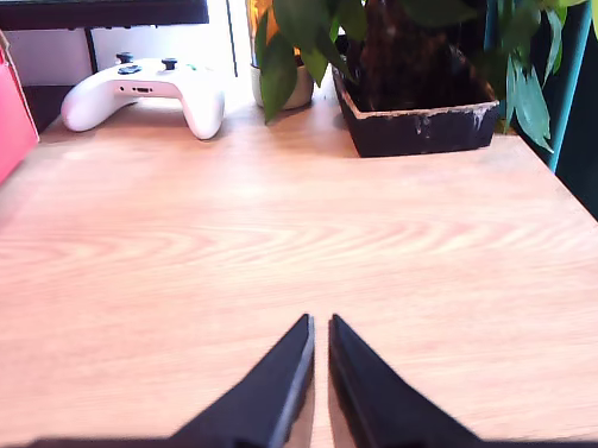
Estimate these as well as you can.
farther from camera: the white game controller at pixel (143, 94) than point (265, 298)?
yes
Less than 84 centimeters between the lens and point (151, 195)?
yes
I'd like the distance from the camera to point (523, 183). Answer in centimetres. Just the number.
40.6
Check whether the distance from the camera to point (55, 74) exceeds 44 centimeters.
yes
